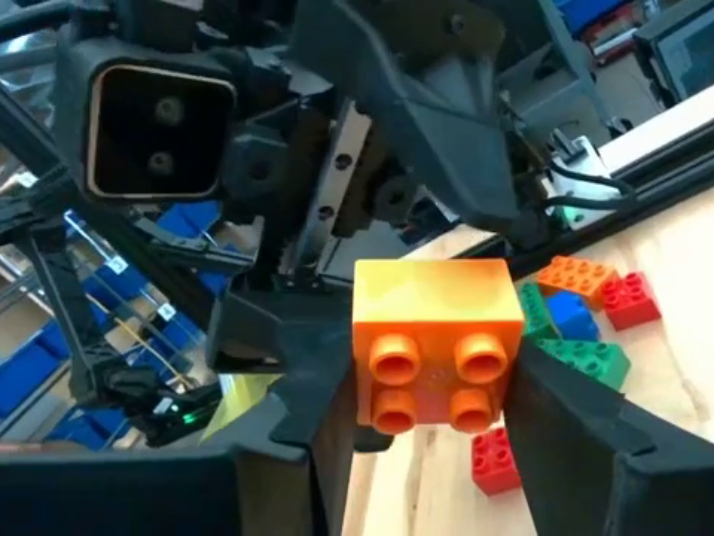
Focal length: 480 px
If the lens is focused on the orange square block at column 438, row 310, should I tell the photographer to turn the focus farther or nearer to sharpen the red block at column 625, row 292?
=> farther
Would you need to add to the long green block at column 595, row 358's x-coordinate to reach the centre's x?
=> no
To push the long green block at column 595, row 358 out of the shot without it ever being centred, should the camera turn left or right?
=> left
Suppose the red block at column 625, row 292 is moved to where the orange square block at column 438, row 310 now sits. Which way does it go in the image, left or right?
=> left
Suppose the robot is aiming for the red block at column 625, row 292 but is positioned above the orange square block at column 438, row 310 by mistake. To fix this, should it move left or right?
=> right
